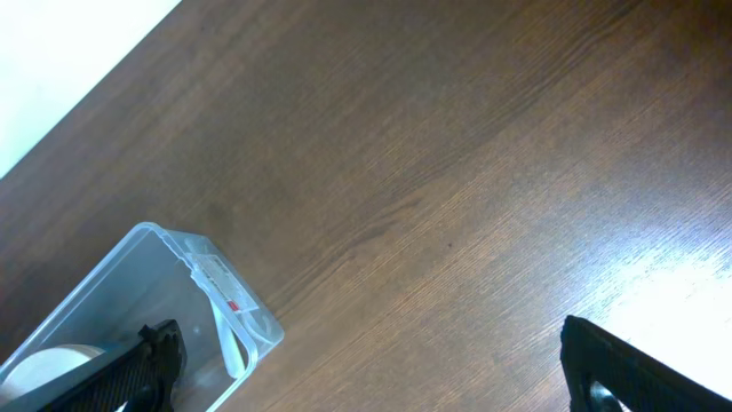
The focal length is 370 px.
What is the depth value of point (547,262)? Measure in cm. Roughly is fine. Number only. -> 38
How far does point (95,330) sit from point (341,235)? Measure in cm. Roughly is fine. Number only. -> 34
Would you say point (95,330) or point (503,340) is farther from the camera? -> point (95,330)
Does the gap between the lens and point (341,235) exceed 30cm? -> Yes.
